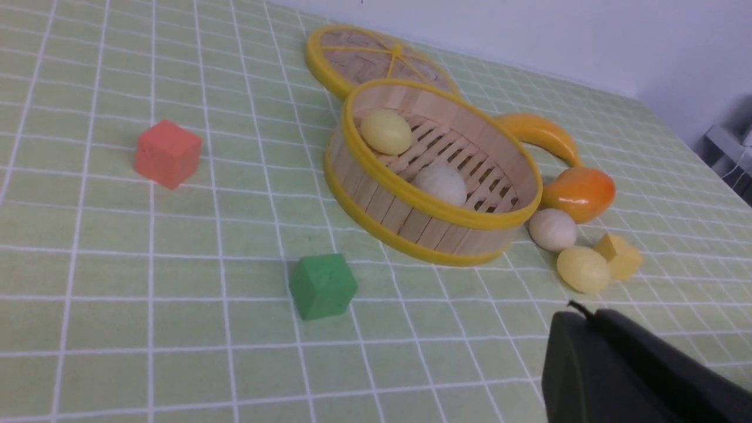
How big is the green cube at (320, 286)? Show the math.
Real size ≈ 4.9 cm
Opposite edges: (291, 292), (355, 279)
Size in the image = sqrt((355 - 291)^2 + (292 - 279)^2) = 65 px
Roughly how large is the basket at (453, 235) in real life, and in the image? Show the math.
Real size ≈ 19.3 cm
Opposite edges: (341, 120), (518, 229)
Size in the image = sqrt((518 - 341)^2 + (229 - 120)^2) = 208 px
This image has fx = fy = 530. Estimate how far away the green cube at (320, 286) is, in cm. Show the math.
Depth = focal length * real size / size in the image = 530 * 4.9 / 65 = 40.0 cm
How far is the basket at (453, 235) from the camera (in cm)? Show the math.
Depth = focal length * real size / size in the image = 530 * 19.3 / 208 = 49.2 cm
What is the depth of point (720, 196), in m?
0.951
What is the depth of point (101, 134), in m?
0.444
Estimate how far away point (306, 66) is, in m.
0.667
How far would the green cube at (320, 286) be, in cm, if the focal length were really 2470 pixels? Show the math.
Depth = focal length * real size / size in the image = 2470 * 4.9 / 65 = 186.2 cm
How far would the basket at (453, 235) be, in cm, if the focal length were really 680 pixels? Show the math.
Depth = focal length * real size / size in the image = 680 * 19.3 / 208 = 63.1 cm
